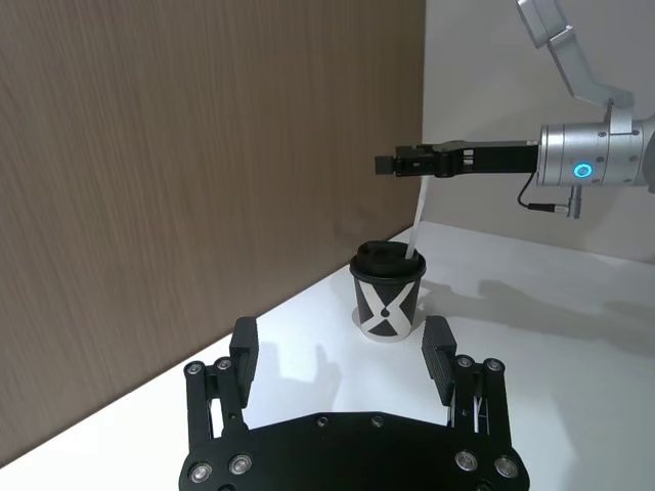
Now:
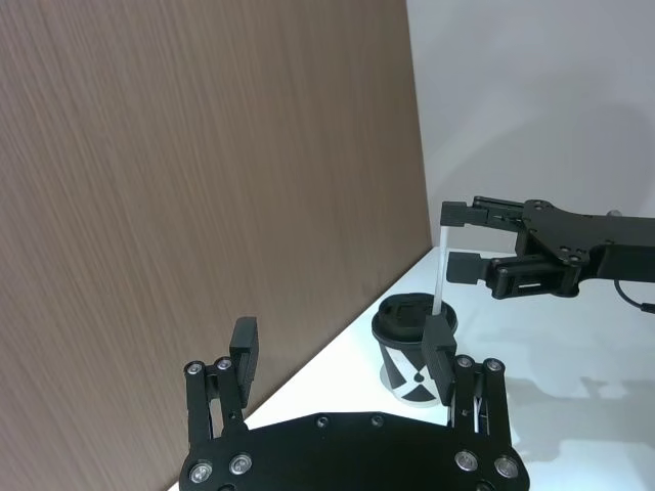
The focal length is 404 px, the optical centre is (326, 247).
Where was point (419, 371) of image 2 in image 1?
[386, 306]
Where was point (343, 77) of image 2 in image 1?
[356, 40]
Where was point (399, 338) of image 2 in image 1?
[373, 274]
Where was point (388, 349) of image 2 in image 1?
[361, 283]
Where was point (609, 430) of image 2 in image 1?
[541, 373]
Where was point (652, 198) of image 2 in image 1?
[623, 195]
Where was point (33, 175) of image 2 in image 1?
[70, 73]
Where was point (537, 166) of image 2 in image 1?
hidden
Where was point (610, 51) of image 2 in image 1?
[605, 50]
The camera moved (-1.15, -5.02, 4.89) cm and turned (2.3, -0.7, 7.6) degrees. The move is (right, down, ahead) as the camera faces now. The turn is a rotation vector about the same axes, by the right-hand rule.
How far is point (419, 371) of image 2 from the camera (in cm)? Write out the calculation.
In image 1: (386, 306)
Lens distortion: small
Without the rotation = (386, 306) rotated by (-2.3, 0.7, -7.6) degrees = (400, 314)
Shift in y = 314 - 371 = -57 px
Pixels from centre = 314 - 247 = 67 px
Depth = (focal length * move down - pixels from centre * move ahead) / shift = (404 * (-5.02) - 67 * 4.89) / (-57) = (-2028.08 - 327.63) / (-57) = -2355.71 / (-57) = 41.3 cm
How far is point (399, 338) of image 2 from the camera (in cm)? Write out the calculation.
In image 1: (373, 274)
Lens distortion: small
Without the rotation = (373, 274) rotated by (-2.3, 0.7, -7.6) degrees = (382, 284)
Shift in y = 284 - 338 = -54 px
Pixels from centre = 284 - 247 = 37 px
Depth = (focal length * move down - pixels from centre * move ahead) / shift = (404 * (-5.02) - 37 * 4.89) / (-54) = (-2028.08 - 180.93) / (-54) = -2209.01 / (-54) = 40.9 cm
